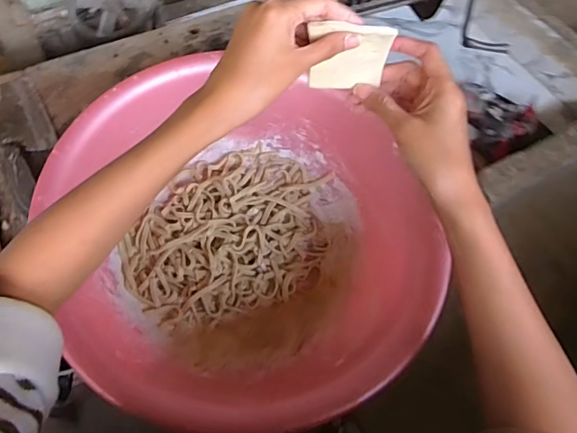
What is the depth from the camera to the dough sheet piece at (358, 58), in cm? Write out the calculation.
Opposite edges: (307, 33), (398, 33)
Actual size parallel to the image plane ≈ 7.0 cm
Size in the image = 398 − 307 = 91 px
Focal length ≈ 460 px
Depth = focal length × actual size / size in the image = 460 × 7.0 / 91 = 35.4 cm
